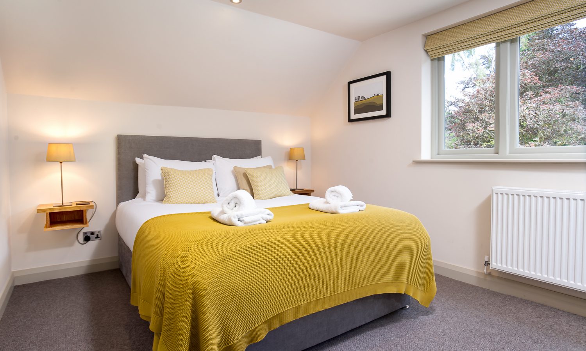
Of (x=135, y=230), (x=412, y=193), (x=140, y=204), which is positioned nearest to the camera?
(x=135, y=230)

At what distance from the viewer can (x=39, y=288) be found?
270 centimetres

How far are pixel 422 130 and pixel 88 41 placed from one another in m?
3.03

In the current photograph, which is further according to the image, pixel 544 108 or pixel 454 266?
pixel 454 266

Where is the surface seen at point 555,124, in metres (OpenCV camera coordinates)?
(1.96, -0.38, 2.42)

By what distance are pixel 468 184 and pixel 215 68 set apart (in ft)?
8.72

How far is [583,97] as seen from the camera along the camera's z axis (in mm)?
2293

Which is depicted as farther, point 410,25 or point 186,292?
point 410,25

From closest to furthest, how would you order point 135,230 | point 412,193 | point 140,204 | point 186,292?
1. point 186,292
2. point 135,230
3. point 140,204
4. point 412,193

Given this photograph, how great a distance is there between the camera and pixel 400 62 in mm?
3281

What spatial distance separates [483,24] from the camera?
267 cm

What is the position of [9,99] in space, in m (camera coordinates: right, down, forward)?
(-2.44, -0.65, 2.79)

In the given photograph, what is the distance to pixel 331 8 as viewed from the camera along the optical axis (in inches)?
112

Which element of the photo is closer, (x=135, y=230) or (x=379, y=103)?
(x=135, y=230)

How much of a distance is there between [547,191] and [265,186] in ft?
7.23

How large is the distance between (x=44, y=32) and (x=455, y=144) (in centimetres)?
358

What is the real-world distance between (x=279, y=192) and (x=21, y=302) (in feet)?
7.17

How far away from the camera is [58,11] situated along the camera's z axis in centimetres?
239

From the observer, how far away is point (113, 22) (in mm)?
2574

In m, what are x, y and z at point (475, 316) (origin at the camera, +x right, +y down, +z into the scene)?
(1.23, 0.95, 2.19)

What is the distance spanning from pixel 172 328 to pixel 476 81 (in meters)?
2.97

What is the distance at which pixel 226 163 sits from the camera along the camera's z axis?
3410 millimetres

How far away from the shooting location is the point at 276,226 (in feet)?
5.77
